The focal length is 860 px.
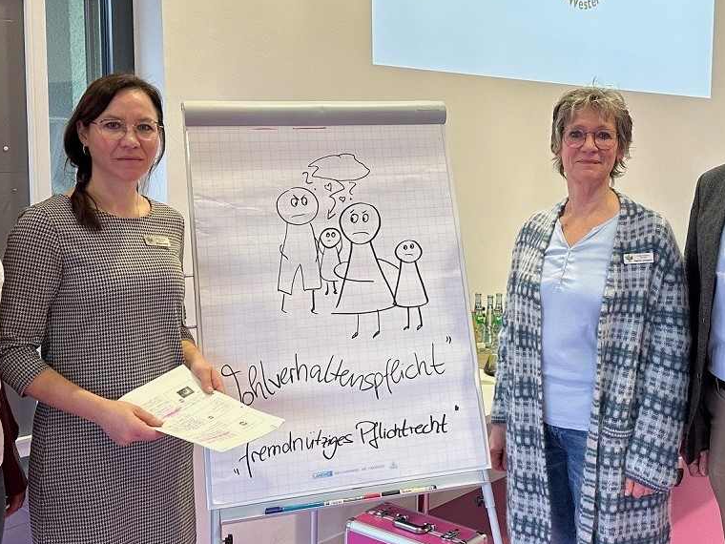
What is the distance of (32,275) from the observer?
1531 millimetres

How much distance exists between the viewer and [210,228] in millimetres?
1845

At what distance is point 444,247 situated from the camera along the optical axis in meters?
2.01

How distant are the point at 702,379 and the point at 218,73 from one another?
157 cm

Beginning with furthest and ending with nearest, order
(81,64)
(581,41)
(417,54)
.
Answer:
(581,41), (417,54), (81,64)

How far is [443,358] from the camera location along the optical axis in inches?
77.0

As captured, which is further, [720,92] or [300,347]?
[720,92]

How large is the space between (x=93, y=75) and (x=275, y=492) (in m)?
1.33

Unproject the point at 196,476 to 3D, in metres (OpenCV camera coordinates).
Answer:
(-0.50, 0.61, 2.54)

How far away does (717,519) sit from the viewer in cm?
332

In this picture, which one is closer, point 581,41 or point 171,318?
point 171,318

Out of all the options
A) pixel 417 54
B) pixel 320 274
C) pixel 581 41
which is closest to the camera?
pixel 320 274

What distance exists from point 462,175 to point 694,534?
1.62 metres

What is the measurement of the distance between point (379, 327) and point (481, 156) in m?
1.63

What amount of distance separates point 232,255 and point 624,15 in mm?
2919

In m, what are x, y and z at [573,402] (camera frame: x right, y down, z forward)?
(0.45, 0.28, 1.82)

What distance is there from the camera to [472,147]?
3.34m

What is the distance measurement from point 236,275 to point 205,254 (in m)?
0.08

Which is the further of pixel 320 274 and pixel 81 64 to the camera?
pixel 81 64

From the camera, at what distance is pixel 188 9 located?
243cm

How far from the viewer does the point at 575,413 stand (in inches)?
71.8

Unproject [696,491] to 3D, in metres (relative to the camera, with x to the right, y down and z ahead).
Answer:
(1.44, 0.94, 3.68)

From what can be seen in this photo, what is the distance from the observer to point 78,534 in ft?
5.19
